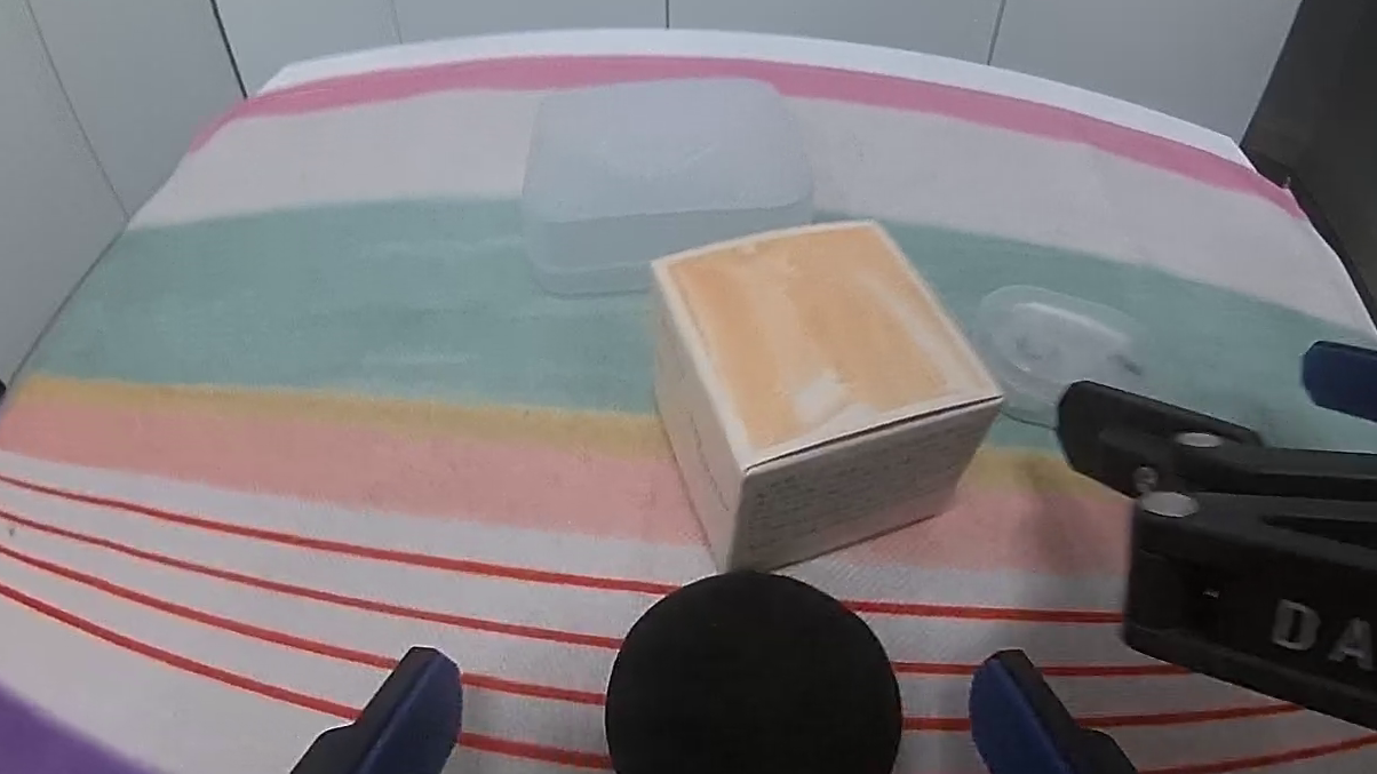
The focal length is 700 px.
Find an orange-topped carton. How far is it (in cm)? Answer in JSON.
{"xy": [818, 382], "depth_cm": 11.4}
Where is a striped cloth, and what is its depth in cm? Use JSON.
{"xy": [263, 405], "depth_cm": 16.5}
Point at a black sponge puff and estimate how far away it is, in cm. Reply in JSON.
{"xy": [751, 719], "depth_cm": 11.7}
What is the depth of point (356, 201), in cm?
21.4
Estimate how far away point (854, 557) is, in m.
0.145
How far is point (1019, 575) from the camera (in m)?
0.143
